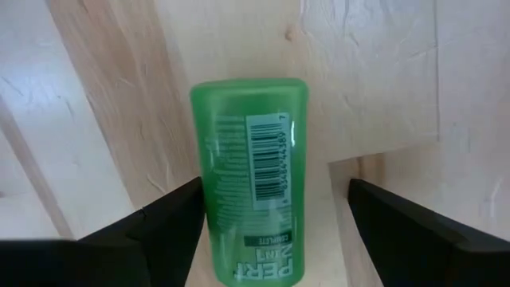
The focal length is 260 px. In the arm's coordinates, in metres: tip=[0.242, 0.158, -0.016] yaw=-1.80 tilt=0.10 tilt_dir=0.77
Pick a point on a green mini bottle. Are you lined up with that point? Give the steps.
Green mini bottle: pixel (251, 175)
Where the gripper would land: (280, 188)
Gap right in the picture ≈ -0.010 m
Gap up in the picture ≈ 0.016 m
Picture right, in the arm's axes = (cos(yaw), sin(yaw)) = (cos(-1.80), sin(-1.80)) = (-0.227, -0.974)
Picture up, in the arm's axes = (-sin(yaw), cos(yaw)) = (0.974, -0.227)
Move = gap right * picture right + gap up * picture up = -0.010 * (-0.227, -0.974) + 0.016 * (0.974, -0.227) = (0.018, 0.006) m
Goal = tip + move = (0.242, 0.158) + (0.018, 0.006) = (0.260, 0.164) m
Length of the move = sqrt(0.018^2 + 0.006^2) = 0.019 m
Lined up (within 0.02 m)? 0.019 < 0.02, so yes
